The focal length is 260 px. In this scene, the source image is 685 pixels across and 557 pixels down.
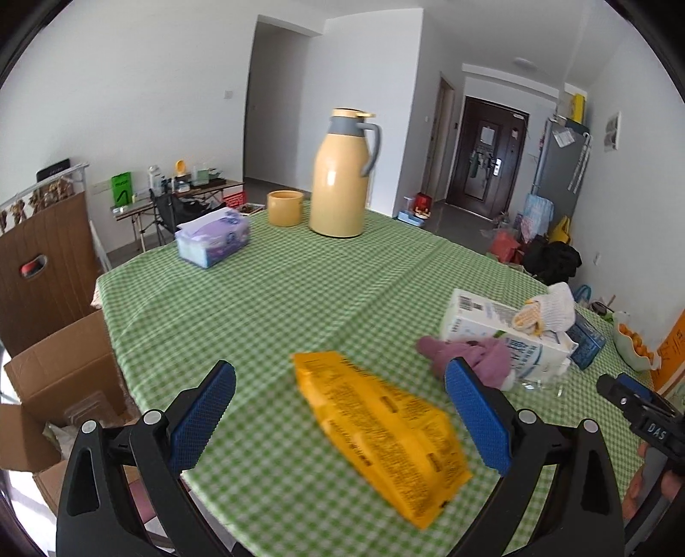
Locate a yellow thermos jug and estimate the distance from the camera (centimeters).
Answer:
[342, 175], 55.1 centimeters

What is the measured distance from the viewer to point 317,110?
111.95 inches

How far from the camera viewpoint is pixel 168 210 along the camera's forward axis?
129.6 centimetres

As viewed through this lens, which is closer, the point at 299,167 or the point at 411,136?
the point at 411,136

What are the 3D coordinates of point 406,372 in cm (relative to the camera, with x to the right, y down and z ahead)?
(8.3, 10.7, 31.2)

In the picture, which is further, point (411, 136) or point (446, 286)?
point (411, 136)

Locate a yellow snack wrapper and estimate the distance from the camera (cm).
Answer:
(380, 428), 20.6 cm

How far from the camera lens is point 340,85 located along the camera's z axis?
8.241 feet

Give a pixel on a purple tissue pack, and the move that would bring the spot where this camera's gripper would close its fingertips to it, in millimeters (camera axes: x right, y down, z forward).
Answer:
(212, 241), offset (-237, -120, 316)

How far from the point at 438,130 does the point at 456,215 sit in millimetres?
1410

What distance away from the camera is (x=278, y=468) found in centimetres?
19.8

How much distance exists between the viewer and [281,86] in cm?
293.0

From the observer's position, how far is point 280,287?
17.12 inches

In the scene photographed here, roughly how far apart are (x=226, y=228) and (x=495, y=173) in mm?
4759

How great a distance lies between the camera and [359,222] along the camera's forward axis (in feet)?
2.095

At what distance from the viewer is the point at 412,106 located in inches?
88.57

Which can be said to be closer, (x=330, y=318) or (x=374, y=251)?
(x=330, y=318)

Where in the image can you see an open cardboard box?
[56, 385]

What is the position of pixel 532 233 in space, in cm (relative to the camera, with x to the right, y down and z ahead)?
(190.0, -53.2, 205.8)

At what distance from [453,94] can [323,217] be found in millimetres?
4129

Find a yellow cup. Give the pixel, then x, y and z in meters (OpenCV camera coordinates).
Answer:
(284, 208), at (-0.140, -0.200, 0.636)

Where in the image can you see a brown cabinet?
[43,269]

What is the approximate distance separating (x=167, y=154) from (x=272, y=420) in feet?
8.339
